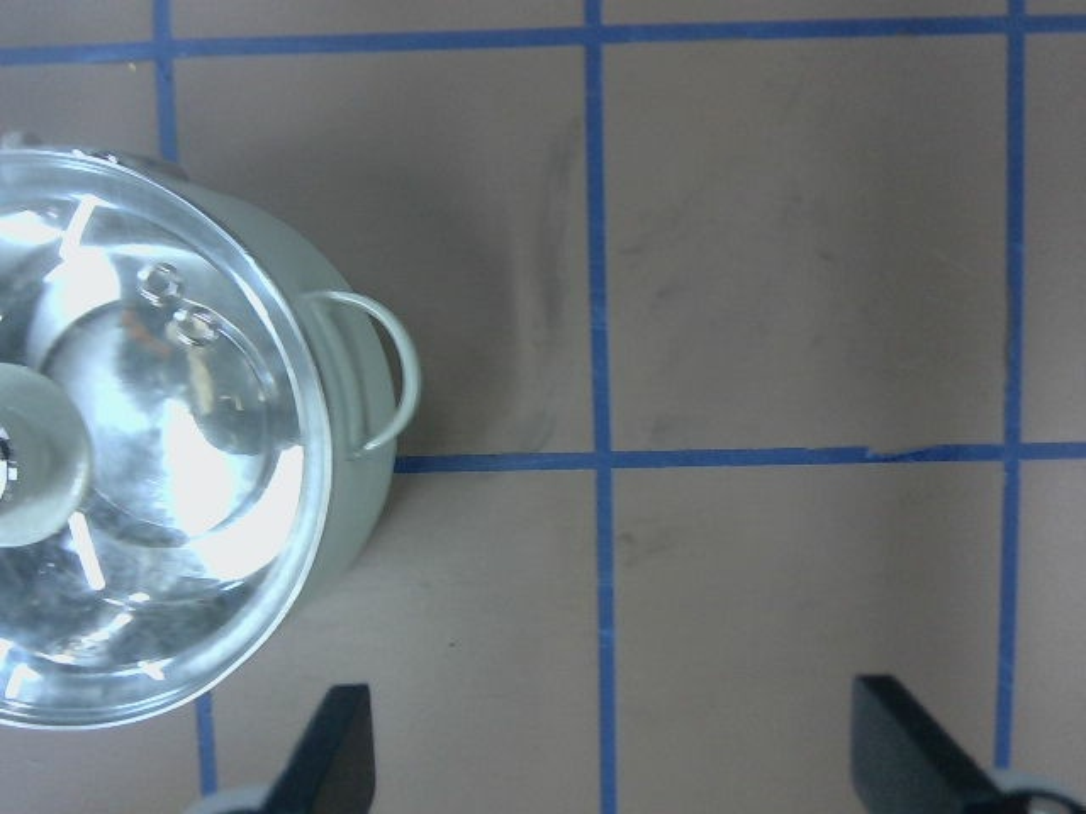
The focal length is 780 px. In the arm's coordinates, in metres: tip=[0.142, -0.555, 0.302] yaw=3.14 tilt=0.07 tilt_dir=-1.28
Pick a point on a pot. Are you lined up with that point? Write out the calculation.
Pot: pixel (201, 414)
Going straight down, the gripper lands at: (579, 491)
Error right in the image ≈ -0.201 m
Error up in the image ≈ 0.051 m
Image right, in the arm's axes = (cos(yaw), sin(yaw)) = (cos(3.14), sin(3.14)) = (-1.000, 0.002)
Image up, in the arm's axes = (-sin(yaw), cos(yaw)) = (-0.002, -1.000)
Move = error right × image right + error up × image up = -0.201 × (-1.000, 0.002) + 0.051 × (-0.002, -1.000) = (0.201, -0.051) m
Goal = tip + move = (0.142, -0.555) + (0.201, -0.051) = (0.343, -0.606) m
Distance to move = √(0.201² + (-0.051)²) = 0.207 m
Lined up (within 0.02 m)? 0.207 ≥ 0.02, so no
